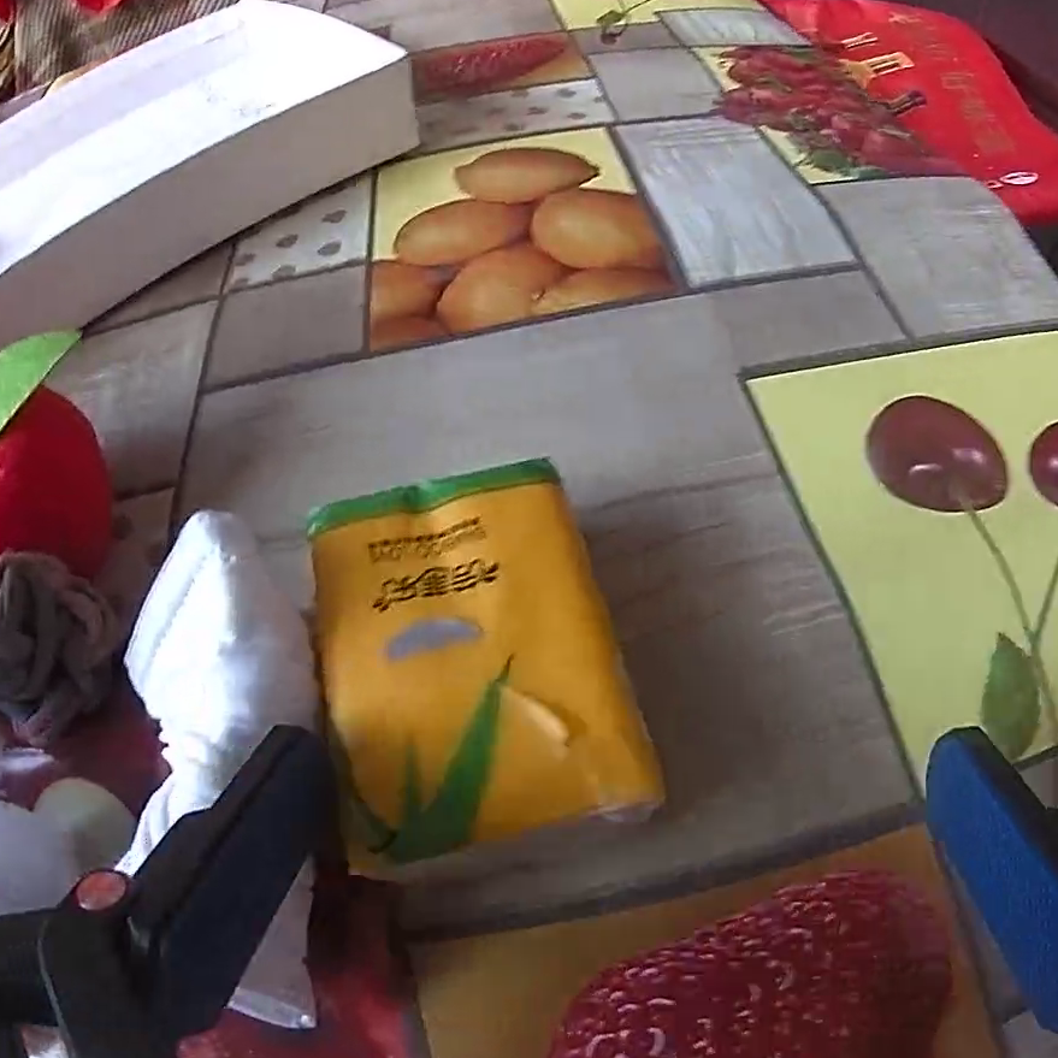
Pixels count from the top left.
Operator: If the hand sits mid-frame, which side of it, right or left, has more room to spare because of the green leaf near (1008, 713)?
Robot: Left.
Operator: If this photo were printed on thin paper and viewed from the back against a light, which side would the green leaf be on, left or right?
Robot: Left.
